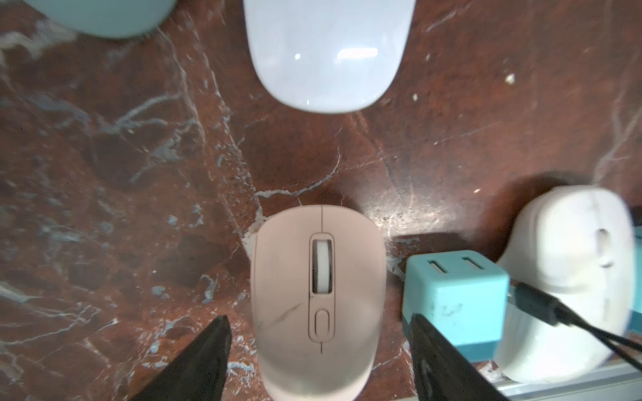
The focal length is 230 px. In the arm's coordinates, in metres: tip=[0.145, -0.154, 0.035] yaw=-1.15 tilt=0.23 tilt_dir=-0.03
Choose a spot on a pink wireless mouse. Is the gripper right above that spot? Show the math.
Pink wireless mouse: pixel (317, 294)
Spot straight below the gripper: (319, 327)
Error right in the picture ≈ -0.001 m
Error up in the picture ≈ 0.017 m
Picture right, in the arm's axes = (cos(yaw), sin(yaw)) = (cos(-1.15), sin(-1.15)) = (0.408, -0.913)
Picture up, in the arm's axes = (-sin(yaw), cos(yaw)) = (0.913, 0.408)
Move = error right · picture right + error up · picture up = -0.001 · (0.408, -0.913) + 0.017 · (0.913, 0.408) = (0.015, 0.008) m
Target = tip + move = (0.145, -0.154) + (0.015, 0.008) = (0.160, -0.146) m
Distance to move = √(0.015² + 0.008²) = 0.017 m
Lined up (within 0.02 m)? 0.017 < 0.02, so yes
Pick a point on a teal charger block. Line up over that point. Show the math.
Teal charger block: pixel (452, 294)
Spot straight below the gripper: (319, 327)
Error right in the picture ≈ 0.059 m
Error up in the picture ≈ 0.009 m
Picture right, in the arm's axes = (cos(yaw), sin(yaw)) = (cos(-1.15), sin(-1.15)) = (0.408, -0.913)
Picture up, in the arm's axes = (-sin(yaw), cos(yaw)) = (0.913, 0.408)
Move = error right · picture right + error up · picture up = 0.059 · (0.408, -0.913) + 0.009 · (0.913, 0.408) = (0.032, -0.050) m
Target = tip + move = (0.145, -0.154) + (0.032, -0.050) = (0.177, -0.204) m
Distance to move = √(0.032² + (-0.050)²) = 0.059 m
Lined up to begin with (within 0.02 m)? 0.059 ≥ 0.02, so no
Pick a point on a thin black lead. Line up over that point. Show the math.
Thin black lead: pixel (542, 306)
Spot straight below the gripper: (319, 327)
Error right in the picture ≈ 0.095 m
Error up in the picture ≈ 0.007 m
Picture right, in the arm's axes = (cos(yaw), sin(yaw)) = (cos(-1.15), sin(-1.15)) = (0.408, -0.913)
Picture up, in the arm's axes = (-sin(yaw), cos(yaw)) = (0.913, 0.408)
Move = error right · picture right + error up · picture up = 0.095 · (0.408, -0.913) + 0.007 · (0.913, 0.408) = (0.045, -0.084) m
Target = tip + move = (0.145, -0.154) + (0.045, -0.084) = (0.190, -0.238) m
Distance to move = √(0.045² + (-0.084)²) = 0.095 m
Lined up to begin with (within 0.02 m)? 0.095 ≥ 0.02, so no
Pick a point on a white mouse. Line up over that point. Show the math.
White mouse: pixel (570, 277)
Spot straight below the gripper: (319, 327)
Error right in the picture ≈ 0.112 m
Error up in the picture ≈ 0.016 m
Picture right, in the arm's axes = (cos(yaw), sin(yaw)) = (cos(-1.15), sin(-1.15)) = (0.408, -0.913)
Picture up, in the arm's axes = (-sin(yaw), cos(yaw)) = (0.913, 0.408)
Move = error right · picture right + error up · picture up = 0.112 · (0.408, -0.913) + 0.016 · (0.913, 0.408) = (0.060, -0.096) m
Target = tip + move = (0.145, -0.154) + (0.060, -0.096) = (0.205, -0.250) m
Distance to move = √(0.060² + (-0.096)²) = 0.113 m
Lined up to begin with (within 0.02 m)? 0.113 ≥ 0.02, so no
